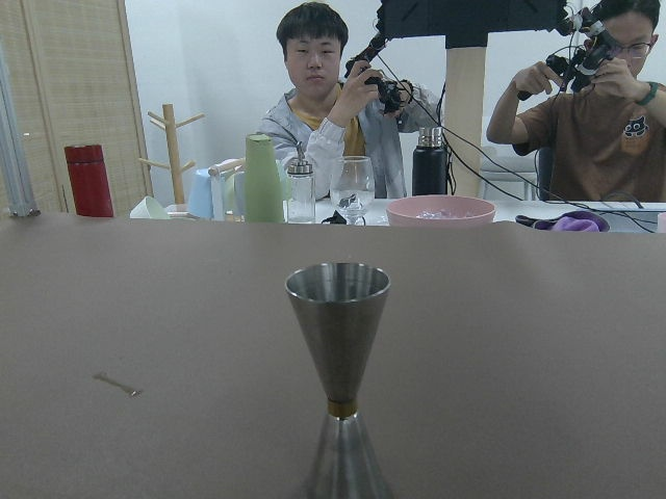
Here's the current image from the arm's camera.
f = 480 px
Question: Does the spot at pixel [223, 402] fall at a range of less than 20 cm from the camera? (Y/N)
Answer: N

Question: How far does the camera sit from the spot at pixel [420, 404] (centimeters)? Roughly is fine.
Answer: It's 32 cm away.

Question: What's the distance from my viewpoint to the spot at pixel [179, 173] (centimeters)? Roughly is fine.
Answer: I'd estimate 121 cm.

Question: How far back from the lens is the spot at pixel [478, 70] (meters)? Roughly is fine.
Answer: Roughly 1.19 m from the viewpoint.

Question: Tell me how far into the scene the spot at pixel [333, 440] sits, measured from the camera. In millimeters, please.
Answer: I'd say 232 mm.

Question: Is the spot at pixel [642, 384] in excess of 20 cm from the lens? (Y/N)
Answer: Y

